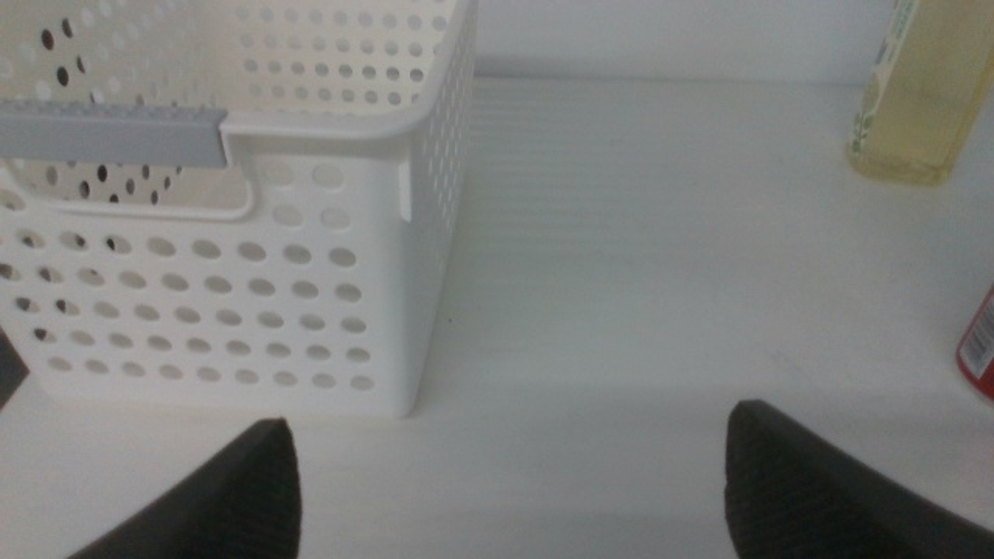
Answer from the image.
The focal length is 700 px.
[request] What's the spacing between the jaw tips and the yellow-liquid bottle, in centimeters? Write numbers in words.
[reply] forty-four centimetres
